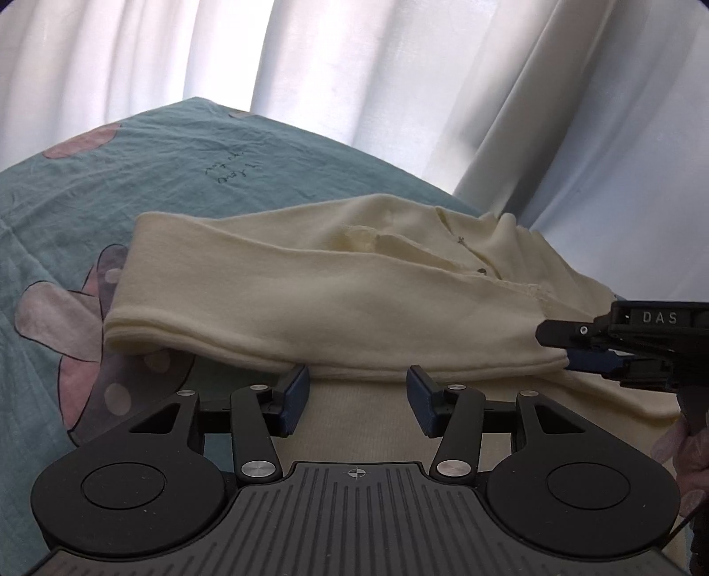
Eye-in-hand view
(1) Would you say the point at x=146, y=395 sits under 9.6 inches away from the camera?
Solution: Yes
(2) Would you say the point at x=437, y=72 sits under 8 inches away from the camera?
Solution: No
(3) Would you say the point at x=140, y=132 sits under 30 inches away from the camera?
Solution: Yes
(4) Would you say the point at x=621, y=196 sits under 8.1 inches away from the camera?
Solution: No
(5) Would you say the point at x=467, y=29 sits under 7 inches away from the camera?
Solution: No
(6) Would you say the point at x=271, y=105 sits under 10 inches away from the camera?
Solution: No
